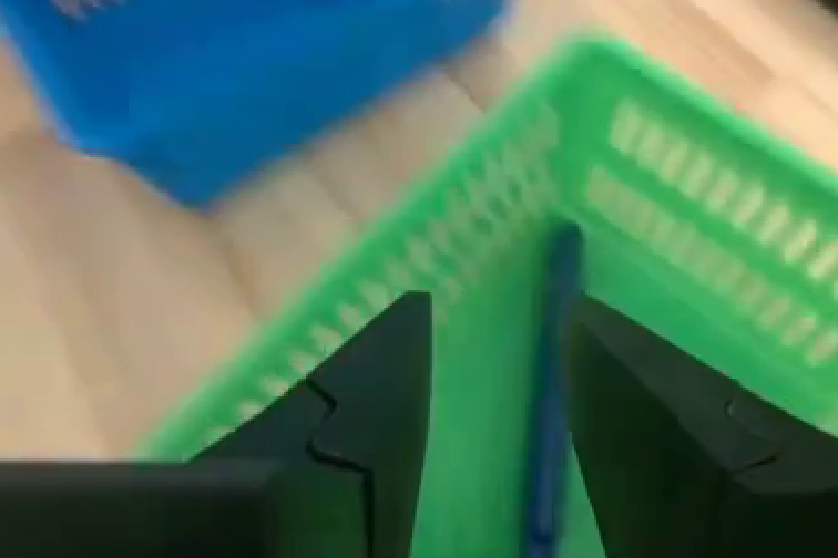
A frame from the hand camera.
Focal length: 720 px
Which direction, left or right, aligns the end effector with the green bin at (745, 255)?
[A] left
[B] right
B
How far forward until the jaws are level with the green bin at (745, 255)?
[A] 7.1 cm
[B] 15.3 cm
A
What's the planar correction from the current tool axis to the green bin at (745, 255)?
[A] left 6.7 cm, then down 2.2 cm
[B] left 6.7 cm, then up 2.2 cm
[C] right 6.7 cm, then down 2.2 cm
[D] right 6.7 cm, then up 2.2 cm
C
